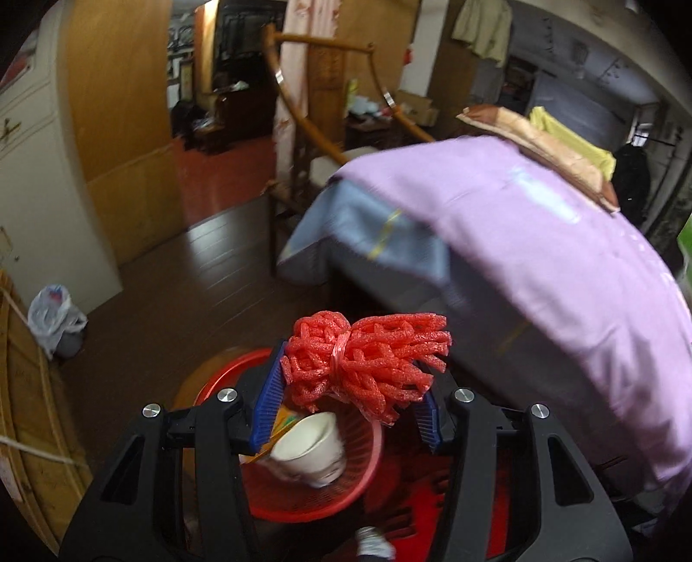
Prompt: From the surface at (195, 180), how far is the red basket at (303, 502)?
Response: roughly 92.6 inches

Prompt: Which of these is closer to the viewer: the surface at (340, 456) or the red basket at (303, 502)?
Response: the red basket at (303, 502)

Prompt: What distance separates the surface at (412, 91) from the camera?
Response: The depth is 83.5 inches.

